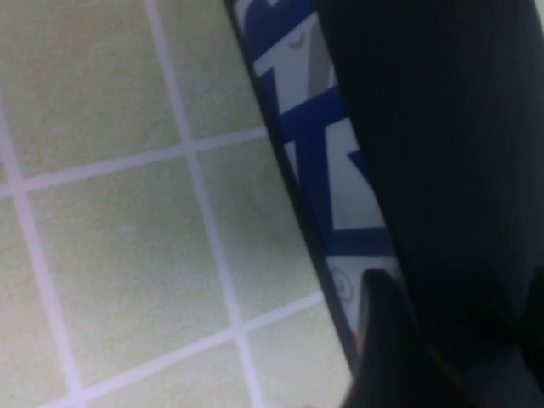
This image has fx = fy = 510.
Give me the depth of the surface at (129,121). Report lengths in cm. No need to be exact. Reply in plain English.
Seen from the camera, the surface at (129,121) lies at a depth of 13 cm.
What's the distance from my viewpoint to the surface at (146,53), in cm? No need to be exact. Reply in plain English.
The range from the camera to the surface at (146,53) is 13 cm.
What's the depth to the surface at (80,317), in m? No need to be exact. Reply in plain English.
The surface at (80,317) is at a depth of 0.12 m.
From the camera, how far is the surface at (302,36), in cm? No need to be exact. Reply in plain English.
The surface at (302,36) lies at roughly 12 cm from the camera.
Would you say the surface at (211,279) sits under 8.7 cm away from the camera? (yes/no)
No
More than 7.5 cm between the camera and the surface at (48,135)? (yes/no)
Yes
